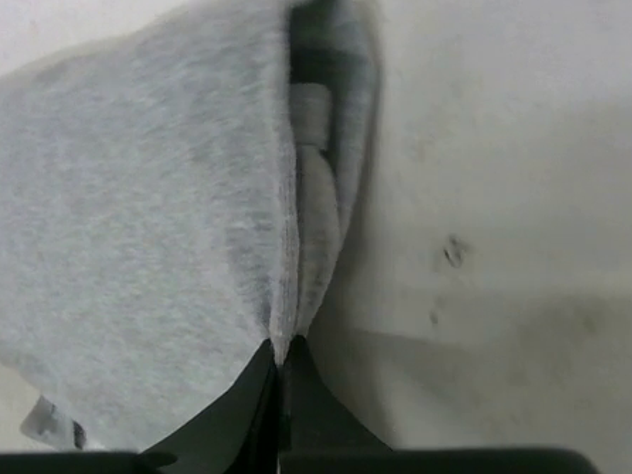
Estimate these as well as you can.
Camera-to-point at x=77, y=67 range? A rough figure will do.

8 inches.

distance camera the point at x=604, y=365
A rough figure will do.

4 inches.

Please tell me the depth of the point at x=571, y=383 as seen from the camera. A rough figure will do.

5 inches.

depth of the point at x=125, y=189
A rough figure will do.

8 inches.

